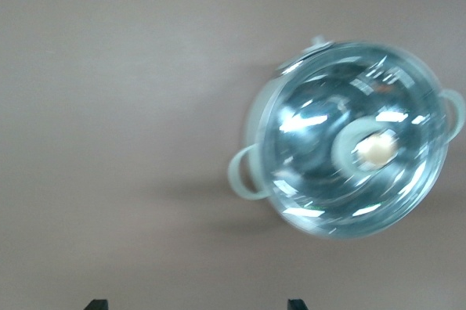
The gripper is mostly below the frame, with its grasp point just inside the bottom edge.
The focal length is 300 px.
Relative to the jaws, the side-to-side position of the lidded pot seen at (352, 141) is 16 cm to the right.
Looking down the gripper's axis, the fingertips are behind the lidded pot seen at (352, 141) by 17 cm.
